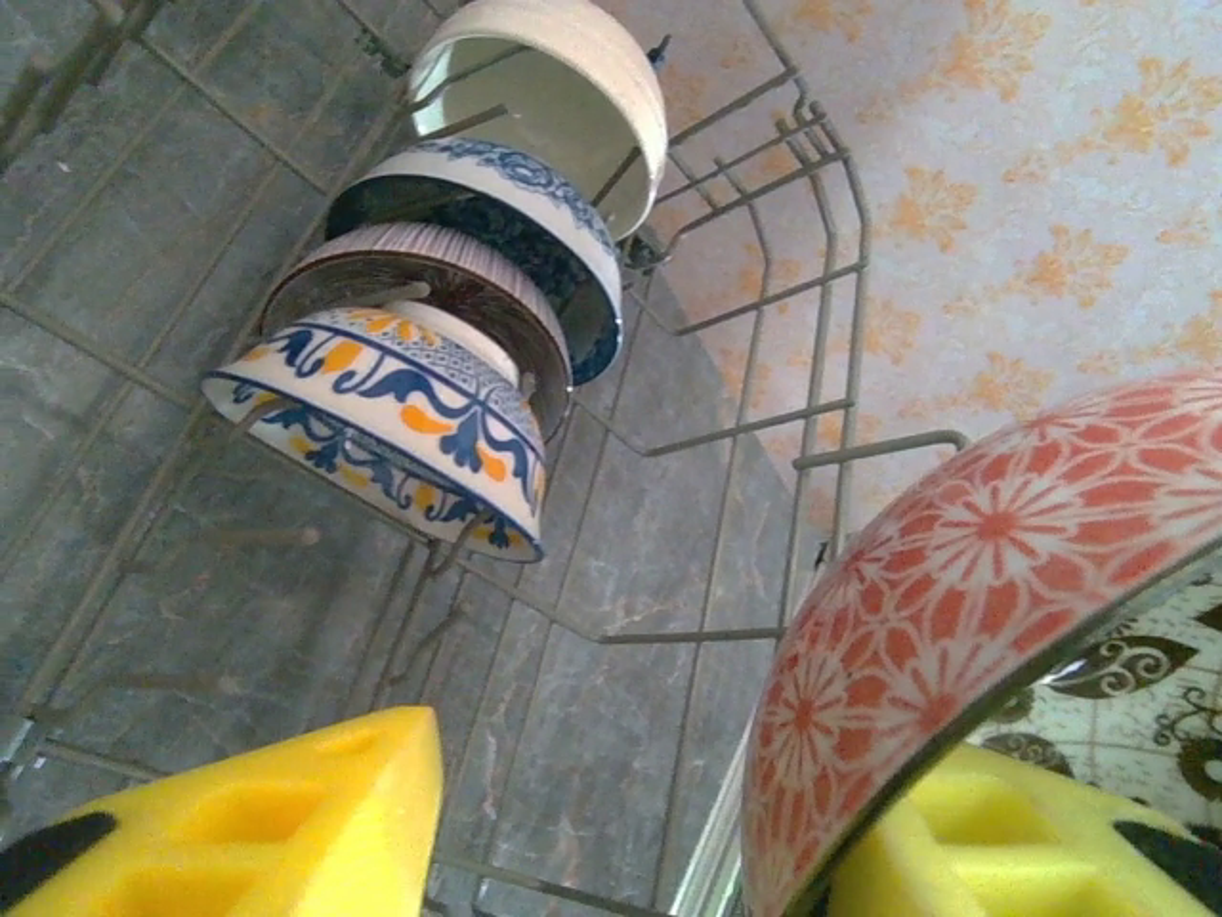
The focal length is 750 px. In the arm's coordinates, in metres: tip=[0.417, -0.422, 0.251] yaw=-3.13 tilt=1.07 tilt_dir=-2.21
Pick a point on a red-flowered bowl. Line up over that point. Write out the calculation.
Red-flowered bowl: pixel (1075, 516)
Going straight down, the gripper lands at: (97, 724)
Error right in the picture ≈ -0.004 m
Error up in the picture ≈ 0.017 m
Picture right, in the arm's axes = (cos(yaw), sin(yaw)) = (cos(-3.13), sin(-3.13)) = (-1.000, -0.012)
Picture up, in the arm's axes = (-sin(yaw), cos(yaw)) = (0.012, -1.000)
Move = error right · picture right + error up · picture up = -0.004 · (-1.000, -0.012) + 0.017 · (0.012, -1.000) = (0.004, -0.017) m
Goal = tip + move = (0.417, -0.422) + (0.004, -0.017) = (0.421, -0.439) m
Length of the move = √(0.004² + (-0.017)²) = 0.017 m
Lined up before the move (within 0.02 m)? 0.017 < 0.02, so yes
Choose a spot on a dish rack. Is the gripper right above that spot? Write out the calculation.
Dish rack: pixel (31, 730)
Going straight down, the gripper lands at: (97, 724)
Error right in the picture ≈ -0.020 m
Error up in the picture ≈ -0.002 m
Picture right, in the arm's axes = (cos(yaw), sin(yaw)) = (cos(-3.13), sin(-3.13)) = (-1.000, -0.012)
Picture up, in the arm's axes = (-sin(yaw), cos(yaw)) = (0.012, -1.000)
Move = error right · picture right + error up · picture up = -0.020 · (-1.000, -0.012) + (-0.002) · (0.012, -1.000) = (0.020, 0.002) m
Goal = tip + move = (0.417, -0.422) + (0.020, 0.002) = (0.437, -0.420) m
Length of the move = √(0.020² + 0.002²) = 0.02010 m
Lined up (within 0.02 m)? 0.02010 ≥ 0.02, so no
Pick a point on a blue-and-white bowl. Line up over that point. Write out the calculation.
Blue-and-white bowl: pixel (405, 409)
Going straight down, the gripper lands at: (97, 724)
Error right in the picture ≈ 0.027 m
Error up in the picture ≈ 0.081 m
Picture right, in the arm's axes = (cos(yaw), sin(yaw)) = (cos(-3.13), sin(-3.13)) = (-1.000, -0.012)
Picture up, in the arm's axes = (-sin(yaw), cos(yaw)) = (0.012, -1.000)
Move = error right · picture right + error up · picture up = 0.027 · (-1.000, -0.012) + 0.081 · (0.012, -1.000) = (-0.026, -0.081) m
Goal = tip + move = (0.417, -0.422) + (-0.026, -0.081) = (0.391, -0.503) m
Length of the move = √((-0.026)² + (-0.081)²) = 0.085 m
Lined up before the move (within 0.02 m)? 0.085 ≥ 0.02, so no
